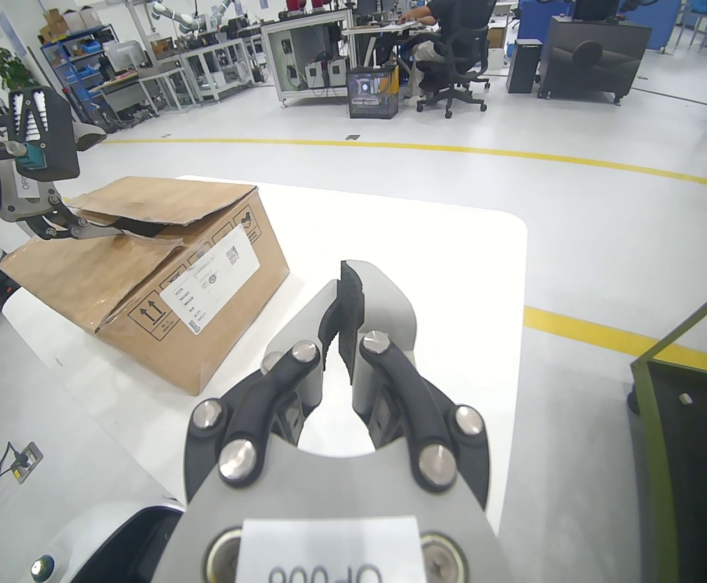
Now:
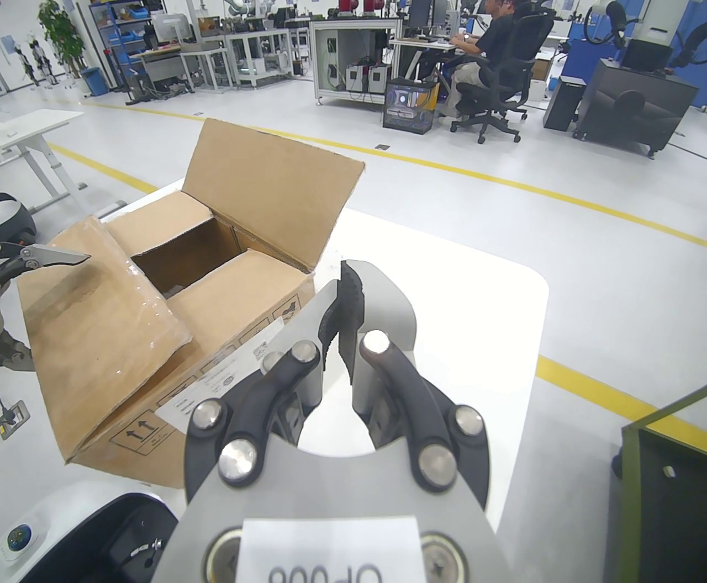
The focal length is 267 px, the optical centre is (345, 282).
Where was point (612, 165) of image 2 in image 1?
[581, 118]
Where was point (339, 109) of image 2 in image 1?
[305, 108]
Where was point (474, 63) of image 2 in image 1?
[429, 41]
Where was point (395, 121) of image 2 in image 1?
[362, 110]
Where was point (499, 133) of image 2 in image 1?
[465, 105]
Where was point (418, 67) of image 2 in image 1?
[375, 53]
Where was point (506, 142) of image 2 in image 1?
[473, 112]
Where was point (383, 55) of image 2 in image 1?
[339, 48]
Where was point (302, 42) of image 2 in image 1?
[258, 49]
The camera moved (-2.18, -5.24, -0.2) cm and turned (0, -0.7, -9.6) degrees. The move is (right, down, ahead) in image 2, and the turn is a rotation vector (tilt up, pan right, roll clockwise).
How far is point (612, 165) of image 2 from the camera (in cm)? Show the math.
In image 1: (581, 118)
Lens distortion: too large to triangulate
Depth ~ 209.2 cm
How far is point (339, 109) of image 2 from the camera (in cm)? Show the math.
In image 1: (305, 108)
Lens distortion: small
Corrected for the turn = (305, 108) rotated by (0, 0.7, 9.6) degrees = (338, 104)
Disparity in y = 104 - 109 = -5 px, too small to triangulate
Depth ~ 321.5 cm
